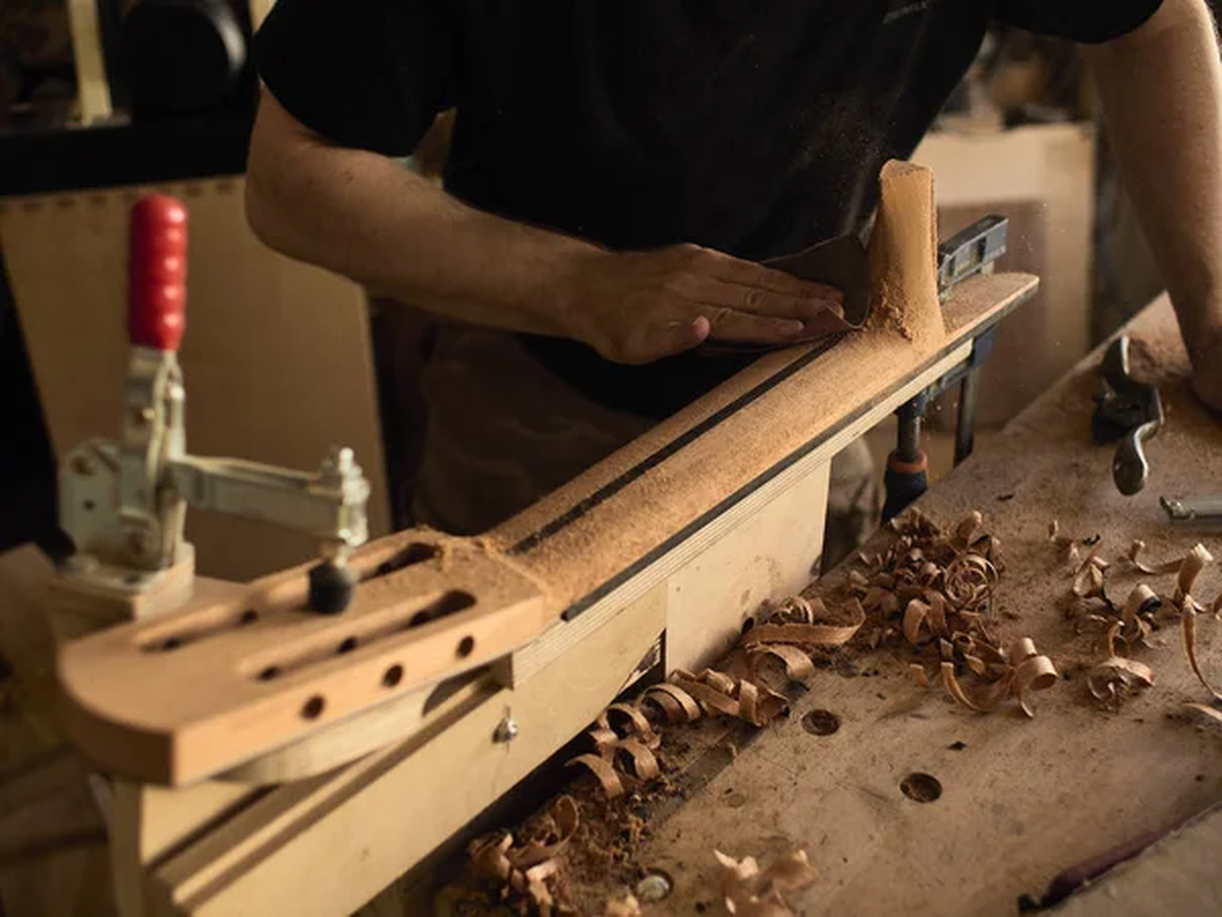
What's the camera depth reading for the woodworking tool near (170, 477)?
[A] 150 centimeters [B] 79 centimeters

B

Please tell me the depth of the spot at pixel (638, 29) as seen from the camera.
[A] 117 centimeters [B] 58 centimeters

A

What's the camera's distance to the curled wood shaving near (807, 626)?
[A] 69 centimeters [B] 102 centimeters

B

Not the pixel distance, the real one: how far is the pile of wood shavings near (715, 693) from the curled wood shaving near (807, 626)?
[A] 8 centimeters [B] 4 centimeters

A

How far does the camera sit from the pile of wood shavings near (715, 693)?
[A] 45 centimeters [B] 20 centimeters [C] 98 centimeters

C

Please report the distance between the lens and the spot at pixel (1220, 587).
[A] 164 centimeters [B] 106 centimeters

B

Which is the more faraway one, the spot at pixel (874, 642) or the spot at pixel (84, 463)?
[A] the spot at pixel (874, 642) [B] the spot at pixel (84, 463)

A

